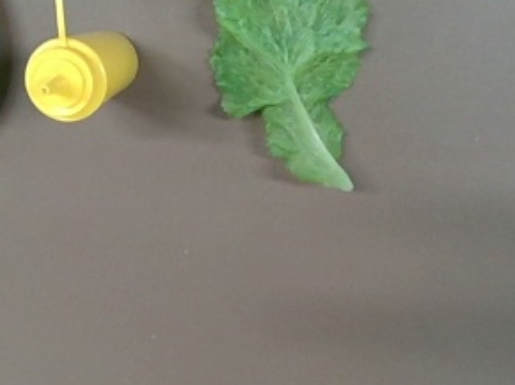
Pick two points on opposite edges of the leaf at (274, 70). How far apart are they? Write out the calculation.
True span ≈ 10.8 cm
Opposite edges: (210, 63), (353, 79)
Span in the image = √((353 - 210)² + (79 - 63)²) = 144 px
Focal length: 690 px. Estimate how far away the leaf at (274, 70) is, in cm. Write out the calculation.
Distance = focal length × true span / span in the image = 690 × 10.8 / 144 = 51.8 cm
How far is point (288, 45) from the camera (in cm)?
49.5
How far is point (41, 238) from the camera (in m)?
0.57
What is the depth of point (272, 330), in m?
0.58
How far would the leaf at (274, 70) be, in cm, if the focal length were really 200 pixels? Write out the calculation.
Distance = focal length × true span / span in the image = 200 × 10.8 / 144 = 15.0 cm
